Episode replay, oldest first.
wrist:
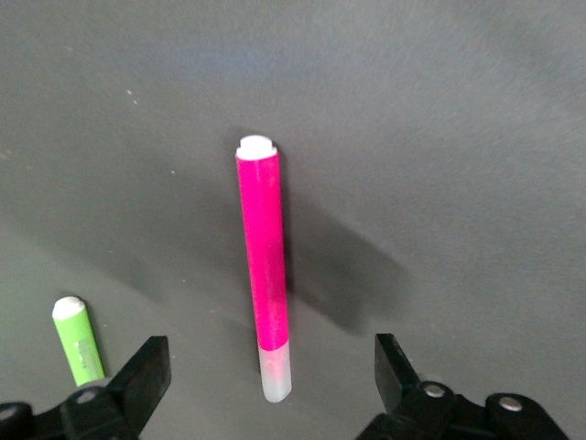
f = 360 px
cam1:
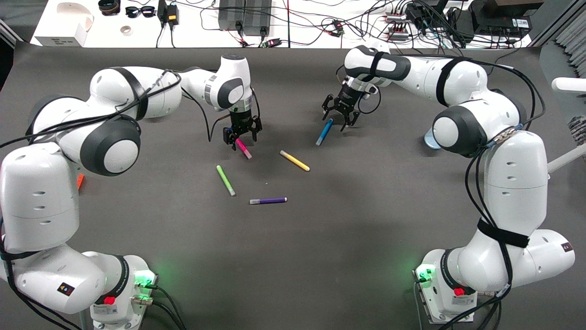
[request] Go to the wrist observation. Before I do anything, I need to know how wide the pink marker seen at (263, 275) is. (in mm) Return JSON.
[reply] {"estimate_mm": 15}
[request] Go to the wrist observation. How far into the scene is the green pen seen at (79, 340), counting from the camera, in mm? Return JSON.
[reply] {"estimate_mm": 204}
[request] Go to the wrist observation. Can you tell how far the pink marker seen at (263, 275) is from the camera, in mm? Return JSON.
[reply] {"estimate_mm": 147}
